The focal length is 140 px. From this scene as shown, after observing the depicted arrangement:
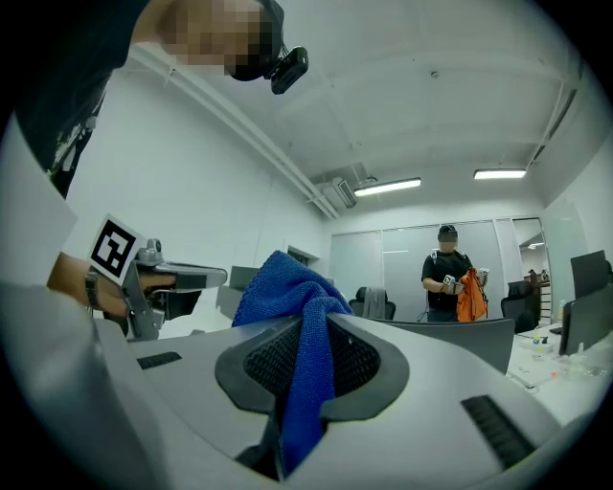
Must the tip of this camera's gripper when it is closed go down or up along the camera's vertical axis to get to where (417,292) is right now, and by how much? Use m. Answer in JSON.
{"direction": "down", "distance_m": 0.786}

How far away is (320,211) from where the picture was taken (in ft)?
11.541

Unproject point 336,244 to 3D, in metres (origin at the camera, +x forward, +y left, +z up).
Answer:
(3.262, -0.578, 0.004)

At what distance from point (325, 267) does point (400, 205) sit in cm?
212.5

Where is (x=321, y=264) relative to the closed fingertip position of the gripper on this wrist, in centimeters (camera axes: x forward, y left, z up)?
(320.0, -23.8, -40.9)

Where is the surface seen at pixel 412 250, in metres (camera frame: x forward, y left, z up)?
(2.366, -1.873, -0.103)

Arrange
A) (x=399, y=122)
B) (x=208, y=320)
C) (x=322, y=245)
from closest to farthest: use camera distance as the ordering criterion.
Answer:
(x=208, y=320) → (x=399, y=122) → (x=322, y=245)

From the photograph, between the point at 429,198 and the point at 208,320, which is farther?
the point at 429,198

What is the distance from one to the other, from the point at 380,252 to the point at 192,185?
311.8 cm

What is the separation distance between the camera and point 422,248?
2.269m

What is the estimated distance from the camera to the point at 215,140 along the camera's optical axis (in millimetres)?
1392

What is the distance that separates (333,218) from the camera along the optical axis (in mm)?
3478

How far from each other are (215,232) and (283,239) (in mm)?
1111

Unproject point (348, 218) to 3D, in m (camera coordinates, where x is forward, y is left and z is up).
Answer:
(3.274, -0.856, 0.607)

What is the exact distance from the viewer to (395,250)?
2546 millimetres

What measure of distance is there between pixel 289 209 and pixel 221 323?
2037 mm

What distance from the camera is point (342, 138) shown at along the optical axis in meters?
2.150

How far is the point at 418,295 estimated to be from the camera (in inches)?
83.30

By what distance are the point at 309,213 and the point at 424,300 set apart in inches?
110.03

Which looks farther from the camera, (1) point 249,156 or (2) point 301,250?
(2) point 301,250

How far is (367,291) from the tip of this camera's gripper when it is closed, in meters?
1.558

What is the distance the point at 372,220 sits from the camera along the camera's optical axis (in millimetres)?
2955

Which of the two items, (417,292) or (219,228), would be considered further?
(417,292)

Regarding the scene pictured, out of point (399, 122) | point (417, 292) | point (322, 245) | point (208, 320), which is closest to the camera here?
point (208, 320)

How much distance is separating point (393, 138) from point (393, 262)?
2.249m

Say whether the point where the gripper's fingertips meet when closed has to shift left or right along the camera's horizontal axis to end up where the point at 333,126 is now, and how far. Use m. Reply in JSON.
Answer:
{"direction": "right", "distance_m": 0.370}

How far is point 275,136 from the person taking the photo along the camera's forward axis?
2126mm
